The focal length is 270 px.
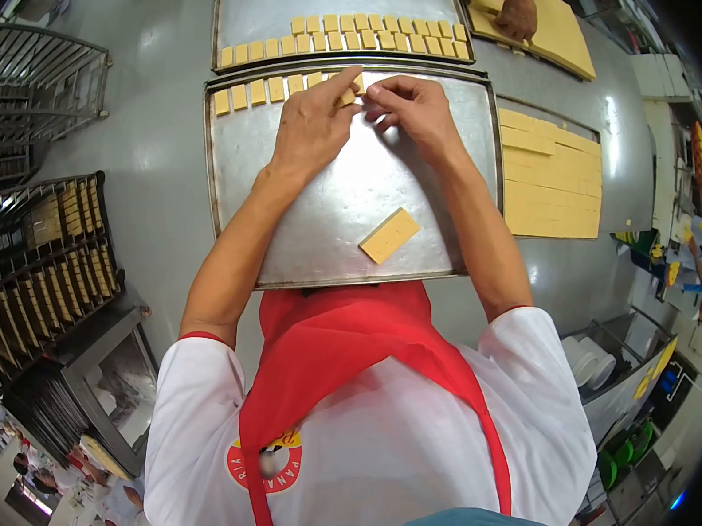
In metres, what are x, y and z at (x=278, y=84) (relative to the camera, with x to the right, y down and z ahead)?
(-0.094, -0.250, 0.311)

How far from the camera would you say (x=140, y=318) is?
1288 mm

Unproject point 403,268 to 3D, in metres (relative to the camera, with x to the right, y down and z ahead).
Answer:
(0.080, 0.008, 0.409)

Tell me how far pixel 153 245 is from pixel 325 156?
1.49m

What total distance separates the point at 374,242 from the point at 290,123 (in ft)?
0.63

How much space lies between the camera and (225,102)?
0.31 m

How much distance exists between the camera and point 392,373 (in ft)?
0.88

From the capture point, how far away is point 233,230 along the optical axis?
293 millimetres

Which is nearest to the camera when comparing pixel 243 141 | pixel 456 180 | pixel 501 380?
pixel 501 380

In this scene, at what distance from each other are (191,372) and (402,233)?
1.019ft

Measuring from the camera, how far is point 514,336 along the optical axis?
277mm

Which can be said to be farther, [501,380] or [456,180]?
[456,180]

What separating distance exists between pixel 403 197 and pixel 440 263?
0.12m

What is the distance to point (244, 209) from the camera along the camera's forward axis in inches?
11.46

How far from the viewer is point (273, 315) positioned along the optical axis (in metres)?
0.51

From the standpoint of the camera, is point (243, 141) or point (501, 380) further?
point (243, 141)

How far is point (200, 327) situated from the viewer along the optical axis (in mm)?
284

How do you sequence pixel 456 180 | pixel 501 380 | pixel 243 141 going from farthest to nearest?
pixel 243 141, pixel 456 180, pixel 501 380

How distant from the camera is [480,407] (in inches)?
8.44

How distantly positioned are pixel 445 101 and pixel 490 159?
15.3 cm

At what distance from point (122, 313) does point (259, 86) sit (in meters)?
1.56

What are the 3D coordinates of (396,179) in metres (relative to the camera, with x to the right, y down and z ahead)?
(0.065, -0.118, 0.370)
